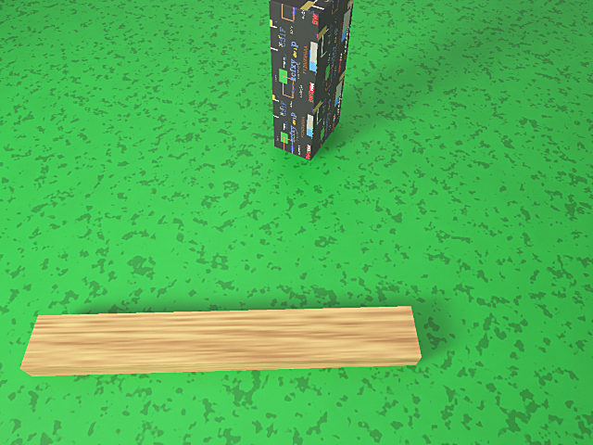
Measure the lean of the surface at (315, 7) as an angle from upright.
89 deg
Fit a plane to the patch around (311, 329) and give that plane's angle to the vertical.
90 deg
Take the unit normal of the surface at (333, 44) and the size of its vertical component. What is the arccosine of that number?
90 deg
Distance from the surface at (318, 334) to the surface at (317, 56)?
19.2 centimeters
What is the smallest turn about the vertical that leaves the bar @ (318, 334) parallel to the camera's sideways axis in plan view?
2 deg
